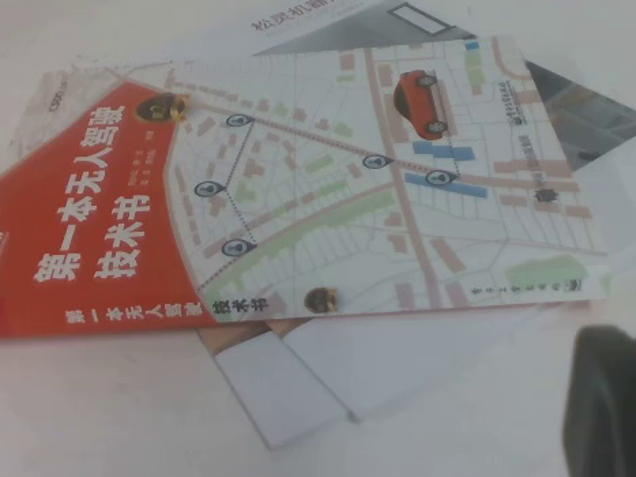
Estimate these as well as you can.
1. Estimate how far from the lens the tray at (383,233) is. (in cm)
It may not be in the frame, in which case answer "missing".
missing
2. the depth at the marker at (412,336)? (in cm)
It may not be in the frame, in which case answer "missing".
missing
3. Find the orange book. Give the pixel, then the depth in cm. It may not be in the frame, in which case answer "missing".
(97,226), 31.6 centimetres
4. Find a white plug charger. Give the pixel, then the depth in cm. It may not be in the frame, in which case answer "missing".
missing
